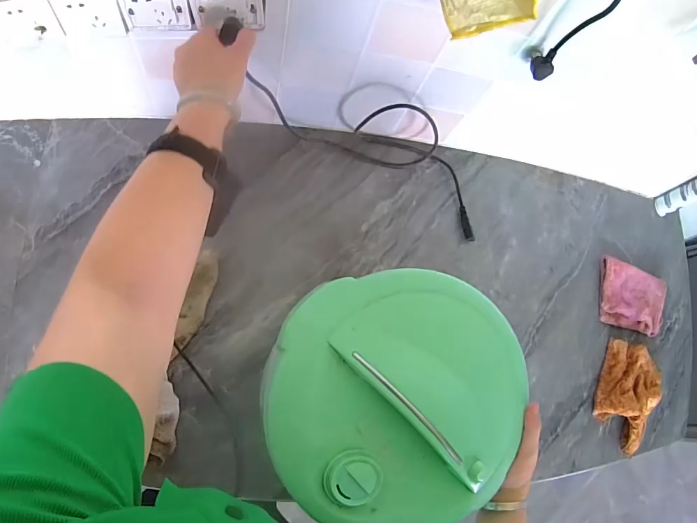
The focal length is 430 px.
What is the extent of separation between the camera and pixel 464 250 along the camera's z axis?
73.2cm

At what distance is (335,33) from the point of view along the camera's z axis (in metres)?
0.48

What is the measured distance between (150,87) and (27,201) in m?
0.29

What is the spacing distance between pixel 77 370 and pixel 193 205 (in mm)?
177

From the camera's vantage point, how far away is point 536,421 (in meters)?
0.41

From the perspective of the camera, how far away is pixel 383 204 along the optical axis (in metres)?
0.71

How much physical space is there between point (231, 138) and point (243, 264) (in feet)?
0.68

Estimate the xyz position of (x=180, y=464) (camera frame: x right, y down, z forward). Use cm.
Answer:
(-23.3, 30.3, 54.6)

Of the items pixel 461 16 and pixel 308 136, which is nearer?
pixel 461 16

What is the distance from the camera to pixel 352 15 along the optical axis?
1.468 ft

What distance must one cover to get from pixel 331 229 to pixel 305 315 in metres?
0.31

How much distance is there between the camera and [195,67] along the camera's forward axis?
38.0 centimetres

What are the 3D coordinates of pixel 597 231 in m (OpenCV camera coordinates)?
(0.568, -0.063, 0.848)

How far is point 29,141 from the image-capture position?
1.964 feet

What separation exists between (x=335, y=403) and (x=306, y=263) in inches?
12.75

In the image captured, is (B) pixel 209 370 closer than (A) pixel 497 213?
Yes

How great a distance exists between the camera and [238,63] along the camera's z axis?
39.4cm

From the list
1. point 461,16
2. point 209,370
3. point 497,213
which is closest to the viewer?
point 461,16

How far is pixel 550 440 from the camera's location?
711 millimetres

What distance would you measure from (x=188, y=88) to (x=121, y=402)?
321mm

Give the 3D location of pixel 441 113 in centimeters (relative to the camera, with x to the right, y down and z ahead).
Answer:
(15.8, -23.5, 65.9)

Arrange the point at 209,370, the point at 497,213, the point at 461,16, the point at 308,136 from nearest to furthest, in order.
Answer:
the point at 461,16 → the point at 209,370 → the point at 308,136 → the point at 497,213

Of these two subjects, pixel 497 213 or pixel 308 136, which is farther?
pixel 497 213
